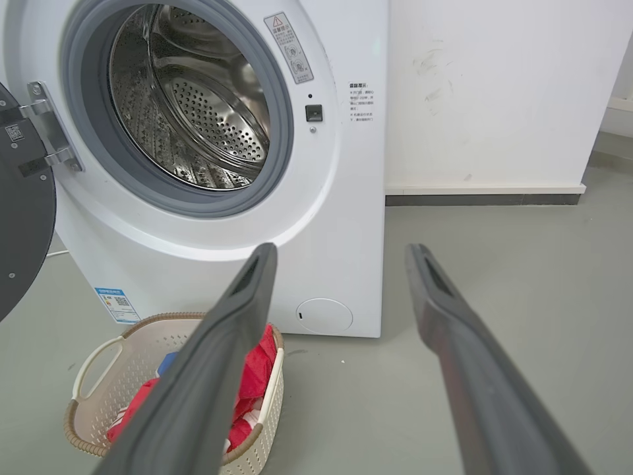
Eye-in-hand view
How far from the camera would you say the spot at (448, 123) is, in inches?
Its depth is about 37.4 in.
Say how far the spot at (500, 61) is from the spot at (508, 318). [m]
roughly 0.678 m
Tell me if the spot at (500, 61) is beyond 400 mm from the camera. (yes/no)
yes
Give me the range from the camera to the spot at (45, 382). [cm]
Its depth is about 70.1 cm.
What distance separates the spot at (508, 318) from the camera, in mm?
Approximately 706 mm.
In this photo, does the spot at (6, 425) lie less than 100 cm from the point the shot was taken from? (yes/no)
yes
